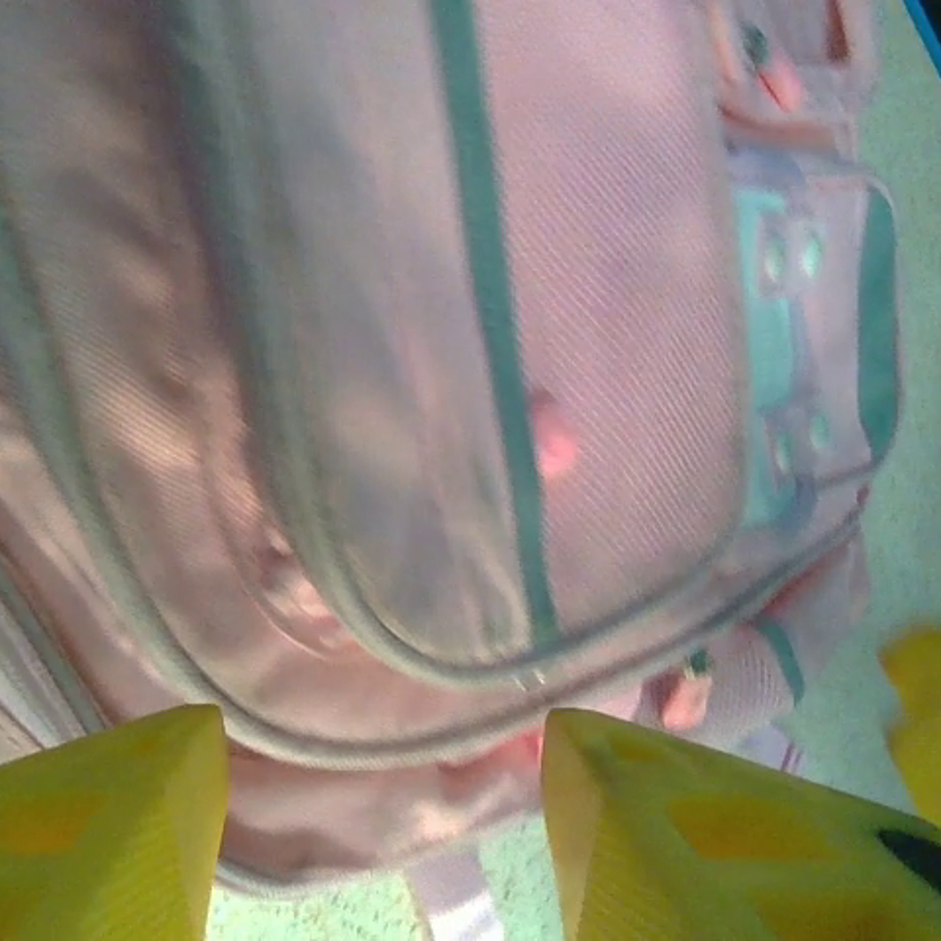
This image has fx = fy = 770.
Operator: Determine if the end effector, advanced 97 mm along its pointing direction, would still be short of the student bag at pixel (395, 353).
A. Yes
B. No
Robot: B
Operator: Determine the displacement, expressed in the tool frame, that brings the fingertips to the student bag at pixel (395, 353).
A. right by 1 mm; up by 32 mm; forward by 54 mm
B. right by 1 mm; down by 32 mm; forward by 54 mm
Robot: A
